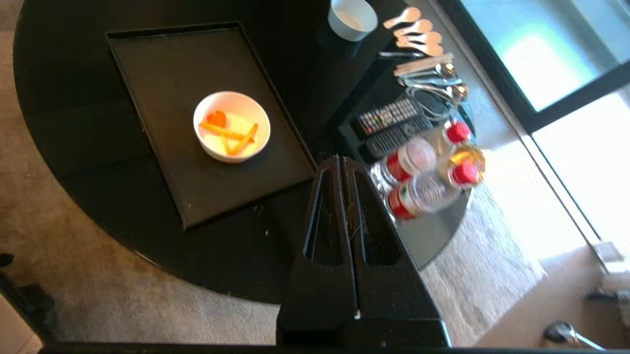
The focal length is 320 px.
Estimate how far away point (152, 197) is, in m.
0.463
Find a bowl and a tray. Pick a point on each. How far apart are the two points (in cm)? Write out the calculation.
Bowl: pixel (353, 20), depth ≈ 79.4 cm
Tray: pixel (182, 63), depth ≈ 56.6 cm
Difference across the image ≈ 38.3 cm
Depth difference = 79.4 - 56.6 = 22.8 cm
Straight-line distance = sqrt(difference across the image^2 + depth difference^2) = sqrt(38.3^2 + 22.8^2) = 44.6 cm
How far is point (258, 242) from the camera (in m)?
0.495
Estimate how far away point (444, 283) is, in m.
1.128
